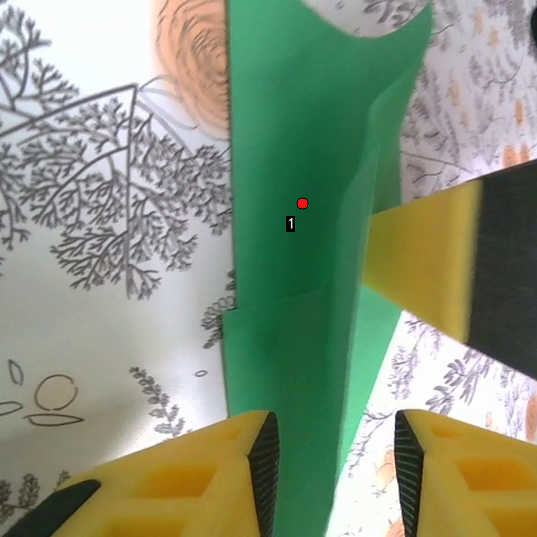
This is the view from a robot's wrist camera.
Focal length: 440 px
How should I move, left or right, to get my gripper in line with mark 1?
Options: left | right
left
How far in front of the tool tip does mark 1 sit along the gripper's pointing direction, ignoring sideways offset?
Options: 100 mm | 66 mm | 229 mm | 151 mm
66 mm
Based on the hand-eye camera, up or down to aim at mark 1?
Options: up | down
up
